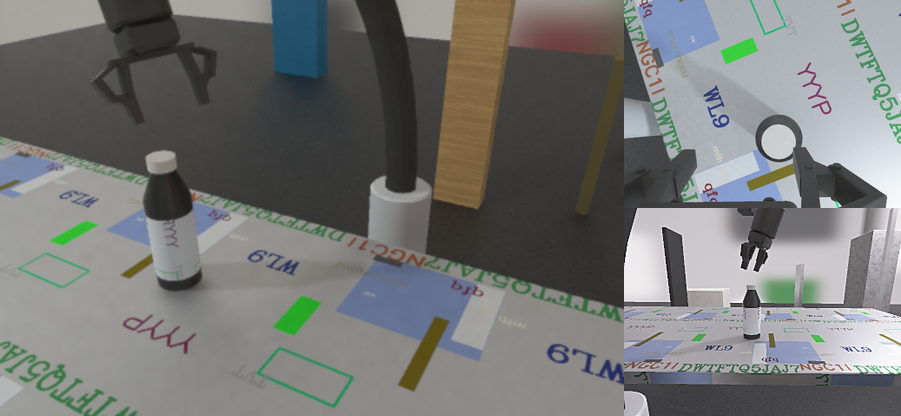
Which is the far one, the point at (652, 13) or the bottle @ (778, 138)? Return JSON. Answer: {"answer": "point at (652, 13)"}
Depth estimate for the point at (706, 95), please. Report lengths in centimetres. Return JSON. Answer: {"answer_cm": 34.9}
Can you tell how far the point at (722, 16) is from the camera? Report lengths in centimetres. Return JSON. Answer: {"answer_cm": 36.1}
Which is the more faraway one, the point at (786, 128) or the point at (823, 42)? Return JSON. Answer: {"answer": "point at (823, 42)"}
What distance is the point at (800, 5) from the camera at? Report lengths in centimetres. Return JSON. Answer: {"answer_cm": 35.2}
